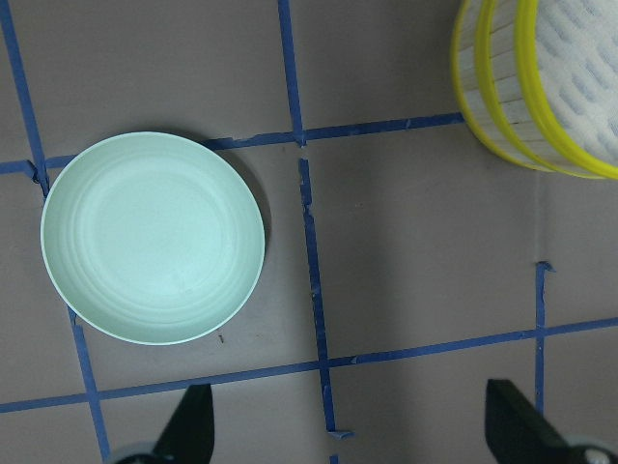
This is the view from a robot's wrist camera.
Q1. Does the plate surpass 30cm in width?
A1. no

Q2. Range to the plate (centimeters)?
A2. 43.6cm

